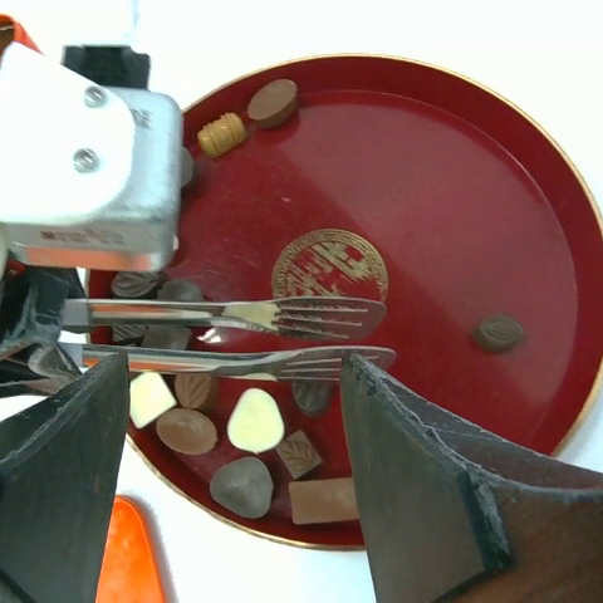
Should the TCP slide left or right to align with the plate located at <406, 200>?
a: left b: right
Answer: b: right
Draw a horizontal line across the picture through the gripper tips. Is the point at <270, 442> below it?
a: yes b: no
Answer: a: yes
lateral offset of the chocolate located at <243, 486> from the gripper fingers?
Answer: right 0.4 cm
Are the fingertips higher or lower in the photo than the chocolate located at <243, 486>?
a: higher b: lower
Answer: a: higher
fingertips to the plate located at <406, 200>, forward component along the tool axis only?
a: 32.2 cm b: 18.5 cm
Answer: b: 18.5 cm
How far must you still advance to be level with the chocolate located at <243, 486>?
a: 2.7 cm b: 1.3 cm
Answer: a: 2.7 cm
